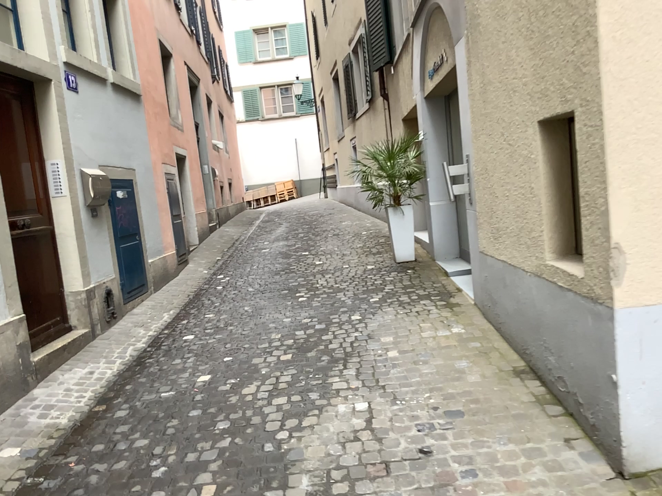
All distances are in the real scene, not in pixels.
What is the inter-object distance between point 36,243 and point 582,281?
12.8ft

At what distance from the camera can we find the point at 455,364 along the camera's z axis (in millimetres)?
3561

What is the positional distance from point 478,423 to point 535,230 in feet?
3.56

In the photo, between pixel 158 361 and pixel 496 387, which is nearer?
pixel 496 387

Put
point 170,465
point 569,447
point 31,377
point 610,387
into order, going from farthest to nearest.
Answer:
point 31,377 > point 170,465 > point 569,447 > point 610,387

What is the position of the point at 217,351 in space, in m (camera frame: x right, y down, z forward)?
(-0.85, 0.81, 4.32)

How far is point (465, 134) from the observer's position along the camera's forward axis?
4.32 meters

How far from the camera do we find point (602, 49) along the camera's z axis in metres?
2.07

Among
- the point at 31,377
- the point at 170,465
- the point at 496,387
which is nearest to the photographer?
the point at 170,465

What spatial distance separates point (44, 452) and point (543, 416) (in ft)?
8.78

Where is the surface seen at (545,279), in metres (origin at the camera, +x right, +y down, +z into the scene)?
(1.14, 0.16, 2.85)

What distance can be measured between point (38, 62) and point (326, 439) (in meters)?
3.67

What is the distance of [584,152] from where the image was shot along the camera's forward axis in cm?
228

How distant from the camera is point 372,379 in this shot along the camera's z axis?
346cm

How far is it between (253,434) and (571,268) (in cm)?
183

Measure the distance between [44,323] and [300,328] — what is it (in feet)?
6.65

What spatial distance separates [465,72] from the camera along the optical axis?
4.10 metres

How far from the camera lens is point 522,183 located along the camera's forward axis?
3121mm

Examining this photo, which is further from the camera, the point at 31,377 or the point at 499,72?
the point at 31,377

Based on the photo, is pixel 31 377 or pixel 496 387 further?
pixel 31 377

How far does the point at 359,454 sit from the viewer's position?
2641 mm

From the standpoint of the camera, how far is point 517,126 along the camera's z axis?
3.10 meters

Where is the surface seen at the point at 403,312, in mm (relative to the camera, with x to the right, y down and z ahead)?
(673, 555, 4730)
